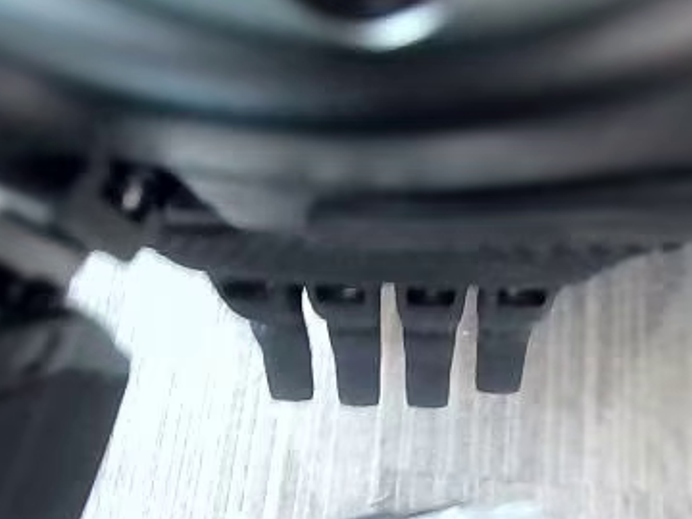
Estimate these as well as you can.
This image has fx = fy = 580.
pixel (x=514, y=266)/pixel (x=29, y=141) farther from lens: pixel (x=514, y=266)
pixel (x=220, y=233) depth value (meters): 0.08
pixel (x=504, y=187) camera range (meters): 0.06
